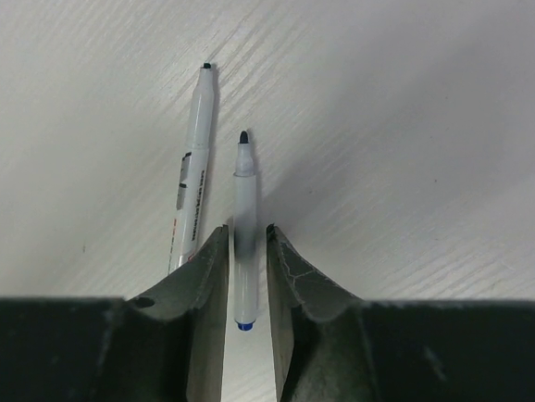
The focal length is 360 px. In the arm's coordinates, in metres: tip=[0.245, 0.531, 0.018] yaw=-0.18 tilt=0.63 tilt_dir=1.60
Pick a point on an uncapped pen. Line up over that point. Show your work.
Uncapped pen: pixel (245, 197)
Spot straight below the gripper: (248, 230)
Error right in the image ≈ 0.000 m
Error up in the image ≈ 0.015 m
Image right, in the arm's axes = (cos(yaw), sin(yaw)) = (cos(-0.18), sin(-0.18)) = (0.984, -0.179)
Image up, in the arm's axes = (-sin(yaw), cos(yaw)) = (0.179, 0.984)
Move = error right · image right + error up · image up = 0.000 · (0.984, -0.179) + 0.015 · (0.179, 0.984) = (0.003, 0.015) m
Target = tip + move = (0.245, 0.531) + (0.003, 0.015) = (0.248, 0.546) m
Distance to move = √(0.003² + 0.015²) = 0.015 m
Lined up before the move (within 0.02 m)? 0.015 < 0.02, so yes
